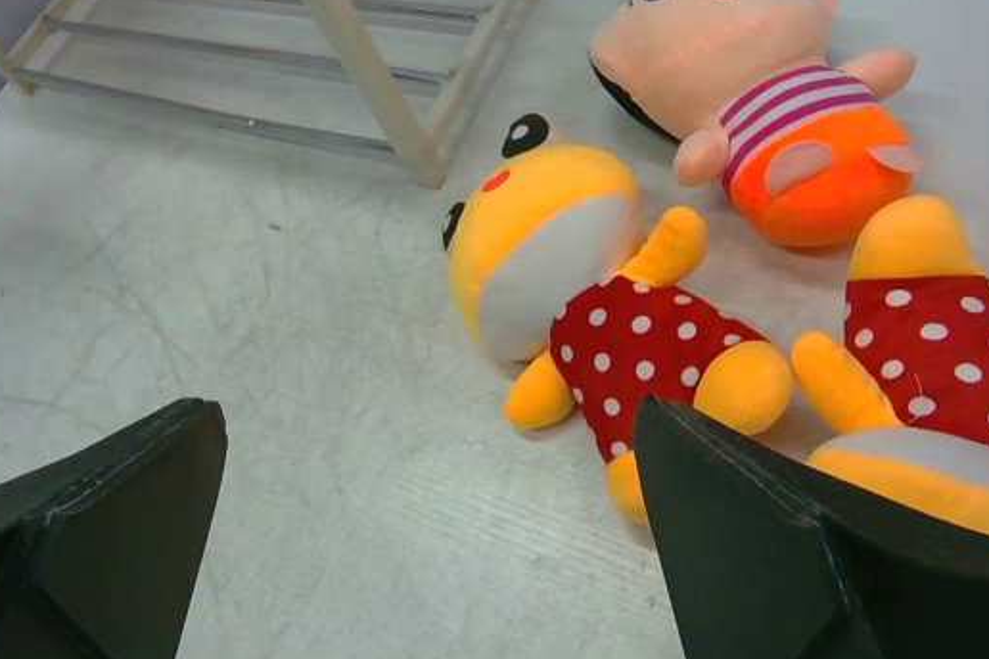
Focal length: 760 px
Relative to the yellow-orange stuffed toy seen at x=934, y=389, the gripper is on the left.
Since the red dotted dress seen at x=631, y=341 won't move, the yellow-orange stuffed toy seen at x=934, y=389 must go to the left in the image to meet it.
